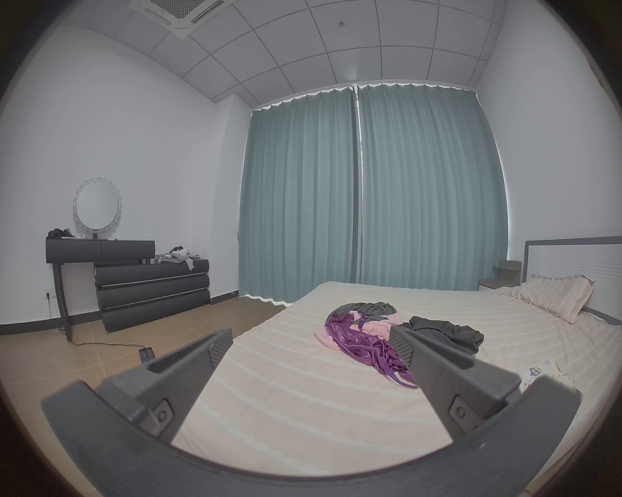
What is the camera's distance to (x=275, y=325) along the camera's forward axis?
660 millimetres

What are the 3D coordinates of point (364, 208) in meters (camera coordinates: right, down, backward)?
(0.560, -0.421, -1.666)

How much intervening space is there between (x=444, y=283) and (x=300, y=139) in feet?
7.675

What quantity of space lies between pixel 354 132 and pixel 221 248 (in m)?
2.104

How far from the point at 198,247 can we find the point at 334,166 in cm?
187.0

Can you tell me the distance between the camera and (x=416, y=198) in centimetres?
149.6

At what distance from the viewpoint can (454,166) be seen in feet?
4.334

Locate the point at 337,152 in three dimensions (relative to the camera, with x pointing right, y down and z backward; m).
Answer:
(0.309, -1.101, -1.747)

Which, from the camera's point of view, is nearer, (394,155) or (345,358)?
(345,358)

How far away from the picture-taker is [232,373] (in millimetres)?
351

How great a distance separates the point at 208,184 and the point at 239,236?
2.563 ft

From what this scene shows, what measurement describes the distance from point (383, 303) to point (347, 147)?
5.566ft

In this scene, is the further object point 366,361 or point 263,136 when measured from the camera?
point 263,136

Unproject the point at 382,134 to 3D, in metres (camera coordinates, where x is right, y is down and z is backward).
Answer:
(0.815, -1.295, -1.575)

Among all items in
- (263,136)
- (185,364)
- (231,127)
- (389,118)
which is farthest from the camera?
(263,136)

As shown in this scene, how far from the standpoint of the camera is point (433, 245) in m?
1.451

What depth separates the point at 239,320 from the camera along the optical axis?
4.920 ft

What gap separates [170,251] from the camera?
1542 millimetres

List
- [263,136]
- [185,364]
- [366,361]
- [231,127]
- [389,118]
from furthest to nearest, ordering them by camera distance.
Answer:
[263,136] → [231,127] → [389,118] → [366,361] → [185,364]

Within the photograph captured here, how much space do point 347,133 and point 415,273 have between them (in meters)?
1.724

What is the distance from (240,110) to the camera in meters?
1.924

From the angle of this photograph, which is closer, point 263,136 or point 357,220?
point 357,220

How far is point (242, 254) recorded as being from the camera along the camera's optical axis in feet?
7.086
